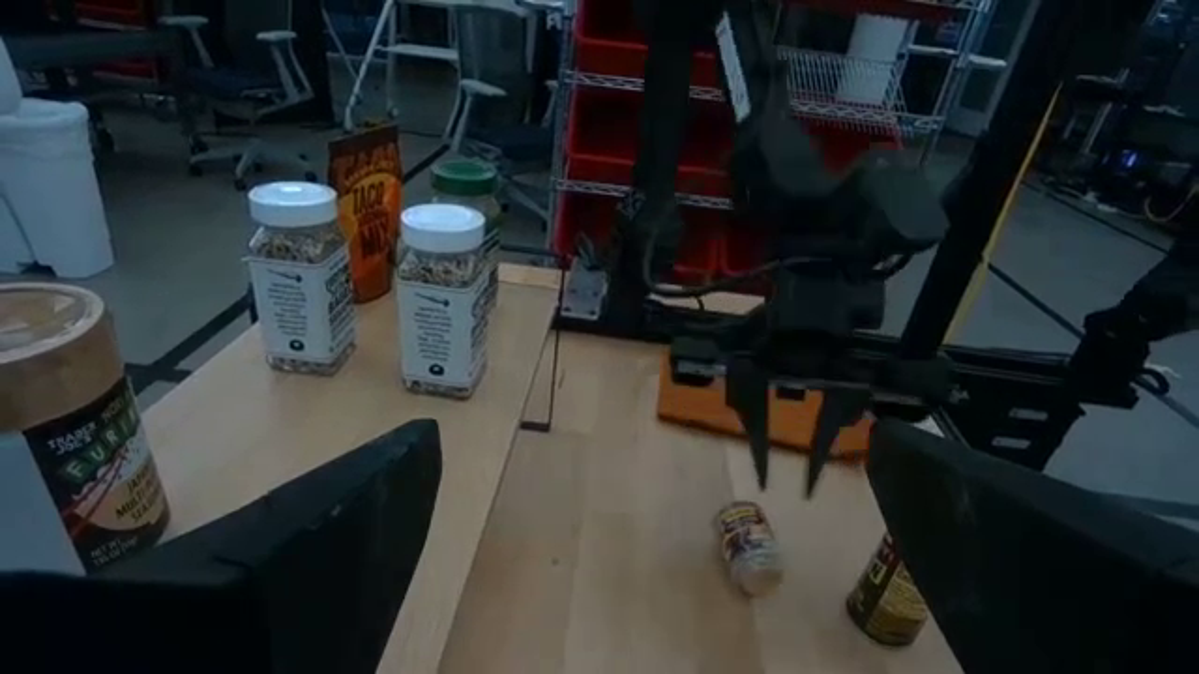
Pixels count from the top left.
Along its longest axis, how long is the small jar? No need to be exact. Based on the photo, the length of the small jar is estimated at 0.07 metres.
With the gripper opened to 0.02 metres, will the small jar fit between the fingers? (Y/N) N
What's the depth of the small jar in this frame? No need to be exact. The range from the camera to the small jar is 0.44 metres.
